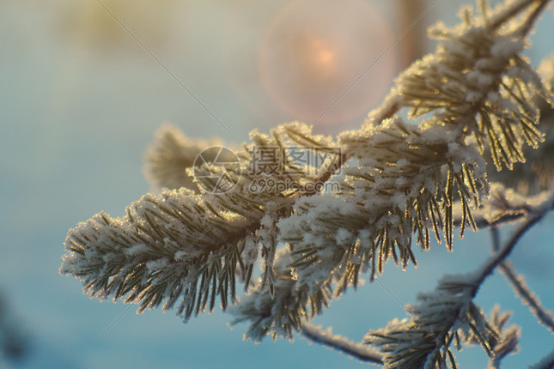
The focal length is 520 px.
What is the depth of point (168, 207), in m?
0.232
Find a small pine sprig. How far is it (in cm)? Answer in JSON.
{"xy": [194, 234], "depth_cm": 23.0}
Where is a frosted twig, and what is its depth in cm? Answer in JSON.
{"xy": [341, 344], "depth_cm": 33.1}
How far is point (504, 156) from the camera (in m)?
0.252
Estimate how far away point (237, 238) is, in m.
0.235
